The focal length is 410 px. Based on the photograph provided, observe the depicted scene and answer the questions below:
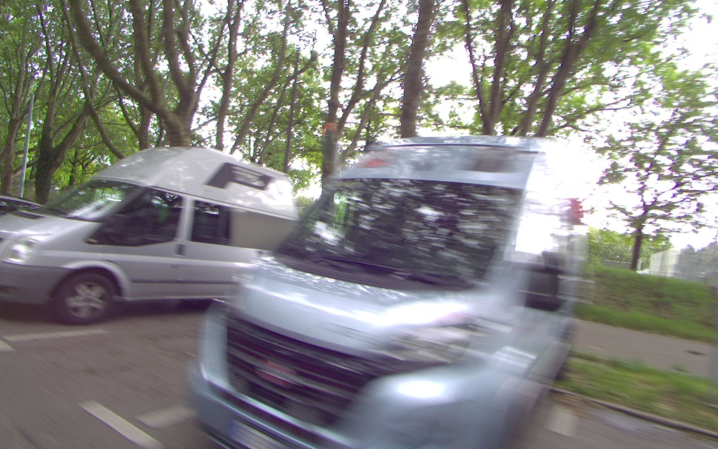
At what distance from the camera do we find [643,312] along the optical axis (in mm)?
11181

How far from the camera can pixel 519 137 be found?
3521 mm

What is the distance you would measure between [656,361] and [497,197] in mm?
6841

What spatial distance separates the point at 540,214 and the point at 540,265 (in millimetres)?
370

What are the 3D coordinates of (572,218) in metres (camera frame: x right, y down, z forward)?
(2.57, -0.07, 4.85)

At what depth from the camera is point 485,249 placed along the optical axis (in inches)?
143

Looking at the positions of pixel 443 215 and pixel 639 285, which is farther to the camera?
pixel 639 285

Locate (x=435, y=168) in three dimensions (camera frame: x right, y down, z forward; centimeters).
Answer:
(62, -43, 327)

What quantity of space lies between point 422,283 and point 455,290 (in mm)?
223

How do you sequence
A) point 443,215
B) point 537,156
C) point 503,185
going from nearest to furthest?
point 503,185
point 537,156
point 443,215

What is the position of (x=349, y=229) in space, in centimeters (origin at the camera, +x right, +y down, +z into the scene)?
(-9, 5, 410)

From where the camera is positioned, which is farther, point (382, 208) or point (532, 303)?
point (382, 208)

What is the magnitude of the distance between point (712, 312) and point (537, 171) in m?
13.8

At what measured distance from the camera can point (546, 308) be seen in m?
2.40

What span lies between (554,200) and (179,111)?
1049cm

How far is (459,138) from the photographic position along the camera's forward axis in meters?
3.73

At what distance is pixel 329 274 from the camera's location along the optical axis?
2468 millimetres

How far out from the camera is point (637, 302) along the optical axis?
13162mm

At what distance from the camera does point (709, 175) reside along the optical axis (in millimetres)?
18286

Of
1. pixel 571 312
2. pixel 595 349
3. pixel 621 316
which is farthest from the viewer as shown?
pixel 621 316

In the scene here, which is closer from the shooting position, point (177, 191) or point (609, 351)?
point (177, 191)

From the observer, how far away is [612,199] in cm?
2104

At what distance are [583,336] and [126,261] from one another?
8.86m
